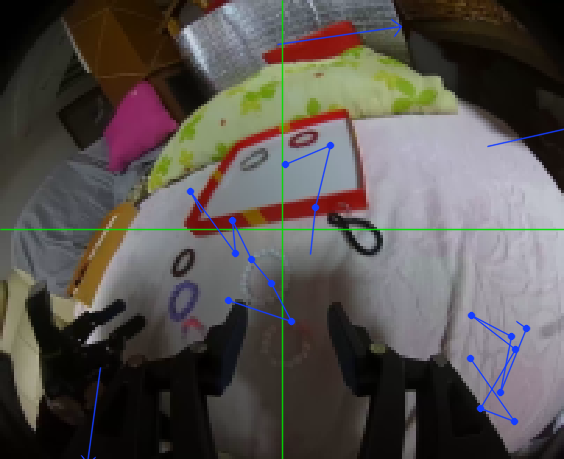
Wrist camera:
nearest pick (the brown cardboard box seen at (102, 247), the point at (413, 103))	the point at (413, 103)
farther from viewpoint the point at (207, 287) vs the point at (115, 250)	the point at (115, 250)
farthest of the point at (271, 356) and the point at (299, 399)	the point at (271, 356)
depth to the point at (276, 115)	409 millimetres
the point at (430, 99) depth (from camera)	283 millimetres
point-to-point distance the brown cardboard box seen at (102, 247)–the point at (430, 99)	907 millimetres
